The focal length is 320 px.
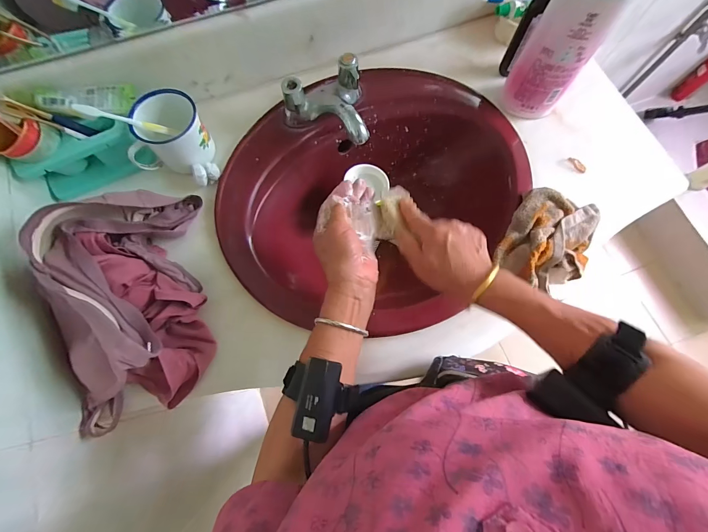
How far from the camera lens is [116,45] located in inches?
17.99

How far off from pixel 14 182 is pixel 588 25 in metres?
0.824

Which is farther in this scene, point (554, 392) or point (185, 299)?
point (185, 299)

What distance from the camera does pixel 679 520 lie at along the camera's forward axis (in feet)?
0.467

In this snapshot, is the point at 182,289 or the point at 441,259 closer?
the point at 441,259

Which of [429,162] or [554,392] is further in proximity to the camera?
[429,162]

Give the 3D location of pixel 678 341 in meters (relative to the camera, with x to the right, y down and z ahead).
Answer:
(1.238, 0.288, 1.228)

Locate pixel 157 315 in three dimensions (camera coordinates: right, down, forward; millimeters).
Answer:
(-259, 65, 423)

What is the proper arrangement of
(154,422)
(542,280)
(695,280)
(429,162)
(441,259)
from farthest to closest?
1. (695,280)
2. (429,162)
3. (154,422)
4. (542,280)
5. (441,259)

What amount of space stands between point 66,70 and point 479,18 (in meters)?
0.698

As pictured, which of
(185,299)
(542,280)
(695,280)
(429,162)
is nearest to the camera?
(185,299)

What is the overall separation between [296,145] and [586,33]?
0.442m

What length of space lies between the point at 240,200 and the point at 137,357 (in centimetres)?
26.3

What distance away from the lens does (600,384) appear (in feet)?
0.899

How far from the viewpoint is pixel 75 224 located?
16.85 inches

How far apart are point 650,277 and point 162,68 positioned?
69.26 inches

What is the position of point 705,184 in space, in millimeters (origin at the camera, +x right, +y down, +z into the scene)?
(1247, -289, 1142)

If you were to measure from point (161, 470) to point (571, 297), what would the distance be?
1.542 m

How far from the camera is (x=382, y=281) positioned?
623 millimetres

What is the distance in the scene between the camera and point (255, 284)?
18.89 inches

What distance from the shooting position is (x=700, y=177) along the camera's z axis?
1.149m

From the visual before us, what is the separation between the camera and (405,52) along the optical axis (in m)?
0.620

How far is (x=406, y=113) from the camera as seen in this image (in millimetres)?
576
